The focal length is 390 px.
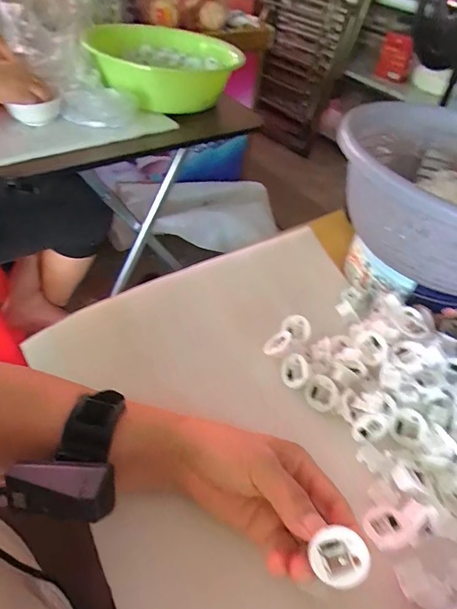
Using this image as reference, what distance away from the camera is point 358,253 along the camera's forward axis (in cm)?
49.1

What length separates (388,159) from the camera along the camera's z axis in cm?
53.1

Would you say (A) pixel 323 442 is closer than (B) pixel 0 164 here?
Yes

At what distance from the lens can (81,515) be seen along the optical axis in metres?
0.249

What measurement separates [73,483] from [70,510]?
0.016 meters

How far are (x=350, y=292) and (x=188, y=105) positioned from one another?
0.650m

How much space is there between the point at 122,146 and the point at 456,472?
2.453 ft

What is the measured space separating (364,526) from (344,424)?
86 millimetres

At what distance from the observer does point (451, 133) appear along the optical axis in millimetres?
482

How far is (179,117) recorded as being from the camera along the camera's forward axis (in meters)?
0.910

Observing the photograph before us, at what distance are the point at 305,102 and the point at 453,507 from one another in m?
2.418

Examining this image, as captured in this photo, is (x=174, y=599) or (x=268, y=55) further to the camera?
(x=268, y=55)

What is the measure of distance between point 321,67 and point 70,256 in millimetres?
1759

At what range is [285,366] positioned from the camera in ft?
1.296

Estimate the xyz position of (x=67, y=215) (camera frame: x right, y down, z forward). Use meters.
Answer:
(-0.366, -0.203, 0.889)

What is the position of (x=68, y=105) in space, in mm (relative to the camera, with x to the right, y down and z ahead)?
(-322, -403, 787)

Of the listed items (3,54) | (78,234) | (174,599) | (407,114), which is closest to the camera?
(174,599)

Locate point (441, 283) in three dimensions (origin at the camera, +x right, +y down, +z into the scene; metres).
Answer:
(0.210, -0.020, 0.384)

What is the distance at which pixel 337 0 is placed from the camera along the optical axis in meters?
1.766

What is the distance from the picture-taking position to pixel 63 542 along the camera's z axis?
0.416 m

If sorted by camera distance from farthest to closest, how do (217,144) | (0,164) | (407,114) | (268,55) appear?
(268,55) → (217,144) → (0,164) → (407,114)

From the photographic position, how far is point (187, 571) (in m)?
0.271
